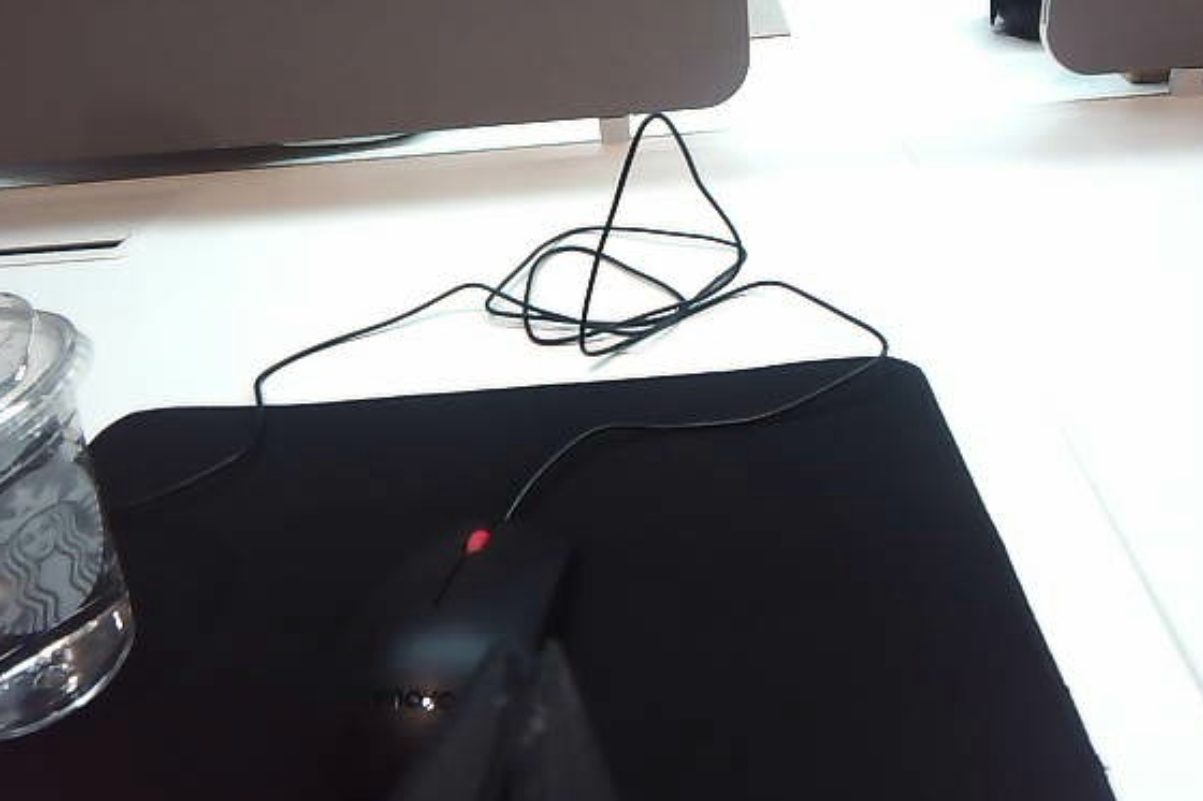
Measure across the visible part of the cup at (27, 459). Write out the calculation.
Actual span ≈ 12.6 cm
Edge pixels: (27, 306), (27, 733)
Apparent span = 733 - 306 = 427 px
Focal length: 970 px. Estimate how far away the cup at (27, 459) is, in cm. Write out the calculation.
Depth = focal length * actual span / apparent span = 970 * 12.6 / 427 = 28.6 cm
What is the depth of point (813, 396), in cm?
40.2
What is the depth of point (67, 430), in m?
0.281
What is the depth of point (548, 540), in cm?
32.1
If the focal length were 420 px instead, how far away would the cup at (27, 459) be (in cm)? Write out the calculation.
Depth = focal length * actual span / apparent span = 420 * 12.6 / 427 = 12.4 cm
